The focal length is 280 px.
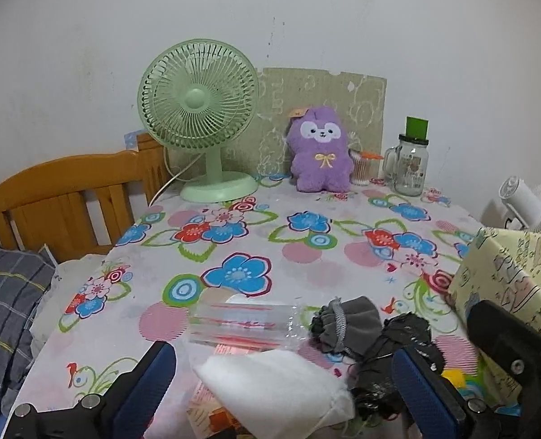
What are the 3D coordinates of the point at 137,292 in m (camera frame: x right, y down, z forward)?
(-0.161, 0.082, 0.298)

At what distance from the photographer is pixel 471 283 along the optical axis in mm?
223

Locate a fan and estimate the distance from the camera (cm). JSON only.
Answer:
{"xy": [198, 119], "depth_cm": 45.1}

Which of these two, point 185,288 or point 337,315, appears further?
point 185,288

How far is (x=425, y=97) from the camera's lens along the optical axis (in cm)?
63.1

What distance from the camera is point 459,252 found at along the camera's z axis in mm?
366

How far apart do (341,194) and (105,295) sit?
48.7 centimetres

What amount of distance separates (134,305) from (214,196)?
31.7 cm

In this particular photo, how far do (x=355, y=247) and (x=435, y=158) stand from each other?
1.752 feet

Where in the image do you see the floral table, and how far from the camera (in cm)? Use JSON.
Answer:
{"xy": [270, 231], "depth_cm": 43.0}

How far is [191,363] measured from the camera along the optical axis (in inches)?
8.23

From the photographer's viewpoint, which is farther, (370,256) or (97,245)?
(97,245)

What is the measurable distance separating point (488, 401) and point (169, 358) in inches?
9.98

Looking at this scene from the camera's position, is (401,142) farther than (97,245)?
No

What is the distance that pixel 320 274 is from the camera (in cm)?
32.5

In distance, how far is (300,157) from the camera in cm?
59.8

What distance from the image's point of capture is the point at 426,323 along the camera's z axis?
0.188m

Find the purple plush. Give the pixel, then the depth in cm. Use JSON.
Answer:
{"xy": [320, 151], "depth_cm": 58.1}

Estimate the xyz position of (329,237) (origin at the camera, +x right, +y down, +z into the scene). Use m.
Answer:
(0.089, 0.026, 0.411)

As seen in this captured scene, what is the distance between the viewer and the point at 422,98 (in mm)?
632
